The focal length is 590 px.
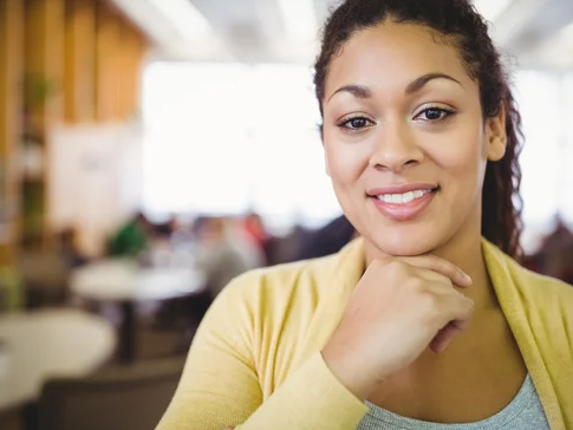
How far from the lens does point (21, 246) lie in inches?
192

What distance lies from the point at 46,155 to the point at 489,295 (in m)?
4.87

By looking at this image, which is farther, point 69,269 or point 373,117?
point 69,269

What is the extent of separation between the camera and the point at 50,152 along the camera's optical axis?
498cm

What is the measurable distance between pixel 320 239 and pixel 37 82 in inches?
178

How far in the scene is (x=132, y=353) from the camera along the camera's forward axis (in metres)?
3.27

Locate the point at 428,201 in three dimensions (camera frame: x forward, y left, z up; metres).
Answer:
(0.60, -0.15, 0.01)

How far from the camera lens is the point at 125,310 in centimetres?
328

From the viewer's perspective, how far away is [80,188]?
523 cm

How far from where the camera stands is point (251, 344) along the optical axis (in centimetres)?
67

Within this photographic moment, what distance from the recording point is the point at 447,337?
0.60m

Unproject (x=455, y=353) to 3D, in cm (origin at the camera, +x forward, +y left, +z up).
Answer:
(69, -20, -16)

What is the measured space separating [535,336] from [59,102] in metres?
5.43

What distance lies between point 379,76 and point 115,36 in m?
2.45

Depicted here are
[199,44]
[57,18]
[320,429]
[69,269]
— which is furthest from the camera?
[57,18]

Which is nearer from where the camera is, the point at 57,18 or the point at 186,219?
the point at 186,219

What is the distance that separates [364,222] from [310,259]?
0.70ft

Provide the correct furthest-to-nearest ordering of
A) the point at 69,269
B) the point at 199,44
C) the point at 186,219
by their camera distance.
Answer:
the point at 69,269, the point at 186,219, the point at 199,44

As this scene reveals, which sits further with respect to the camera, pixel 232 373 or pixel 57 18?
pixel 57 18

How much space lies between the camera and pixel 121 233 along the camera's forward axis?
3757 millimetres

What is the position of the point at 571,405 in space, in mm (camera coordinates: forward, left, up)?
(641, -316, -212)

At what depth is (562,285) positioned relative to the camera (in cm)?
72

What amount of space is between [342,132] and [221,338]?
10.7 inches
